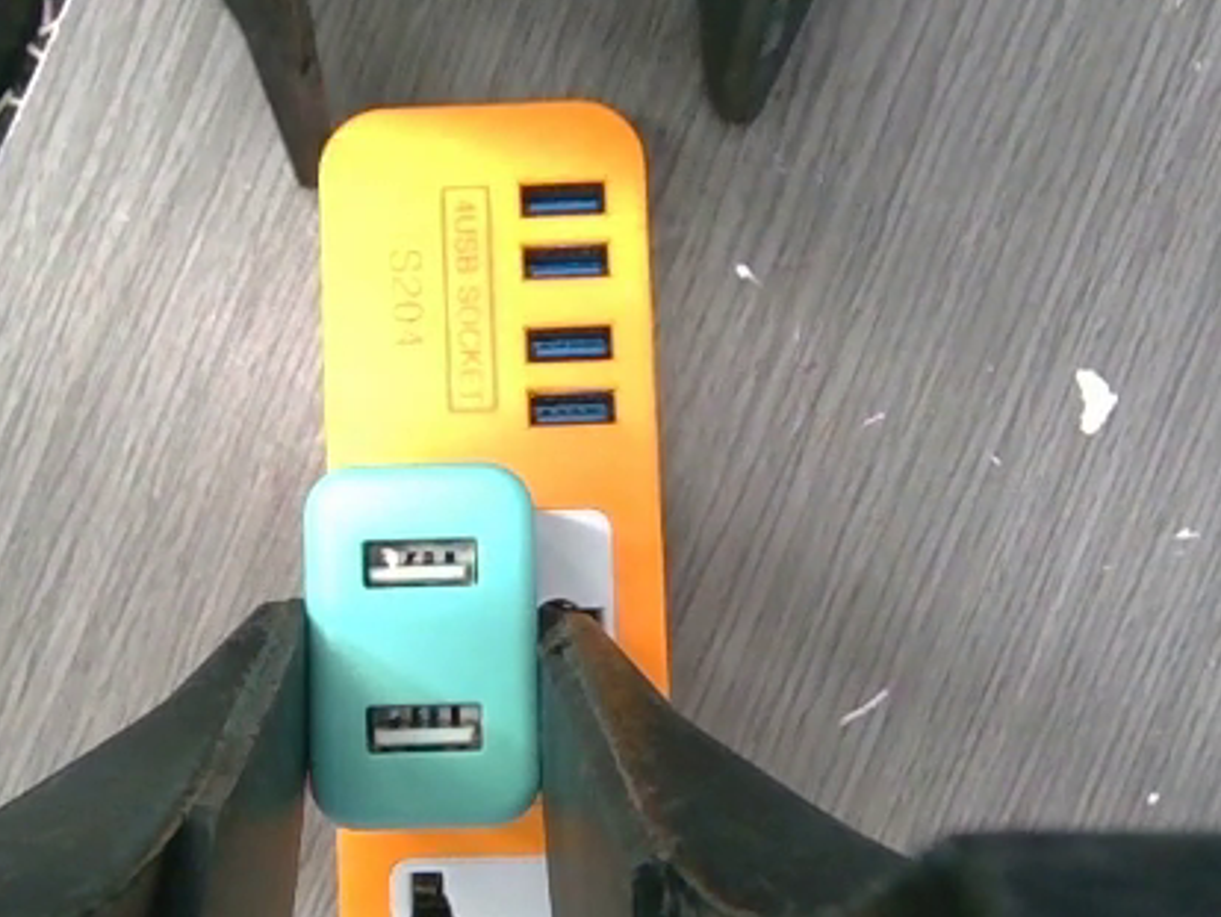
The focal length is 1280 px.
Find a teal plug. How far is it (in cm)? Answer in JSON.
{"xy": [414, 638], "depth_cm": 13.3}
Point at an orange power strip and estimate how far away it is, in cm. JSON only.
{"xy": [505, 322], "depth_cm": 18.3}
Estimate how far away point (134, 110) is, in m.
0.22
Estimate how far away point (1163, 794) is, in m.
0.21
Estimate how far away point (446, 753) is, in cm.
13.3
